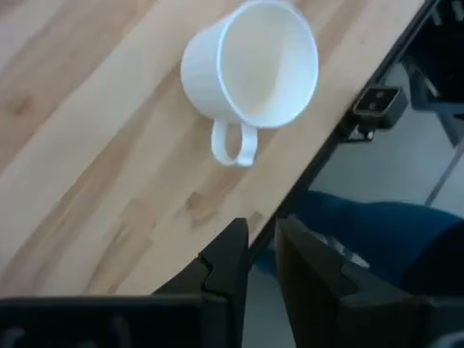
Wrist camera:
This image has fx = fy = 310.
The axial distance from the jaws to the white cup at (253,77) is 0.203 m.
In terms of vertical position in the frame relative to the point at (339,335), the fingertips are further up.
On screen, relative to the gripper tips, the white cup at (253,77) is higher.
